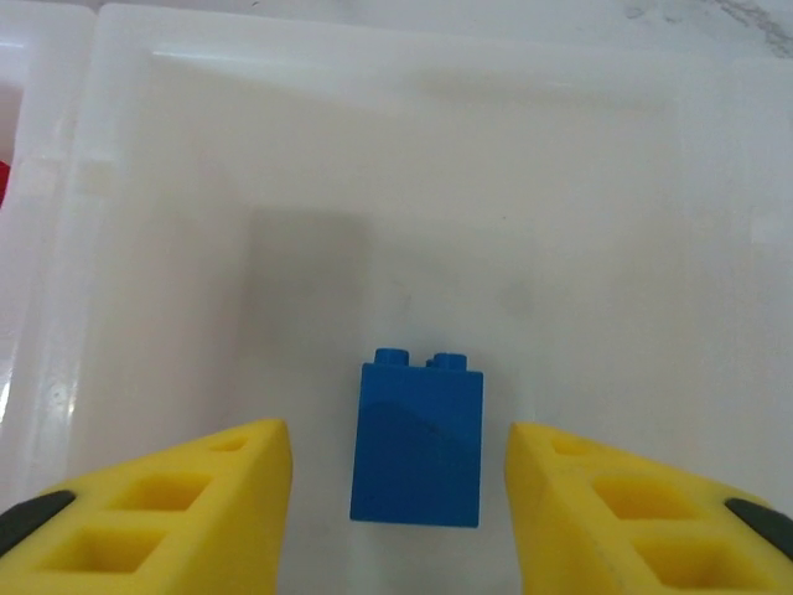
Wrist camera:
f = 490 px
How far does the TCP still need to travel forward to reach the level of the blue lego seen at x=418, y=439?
1.9 cm.
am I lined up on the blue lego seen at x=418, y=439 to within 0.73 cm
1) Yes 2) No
2
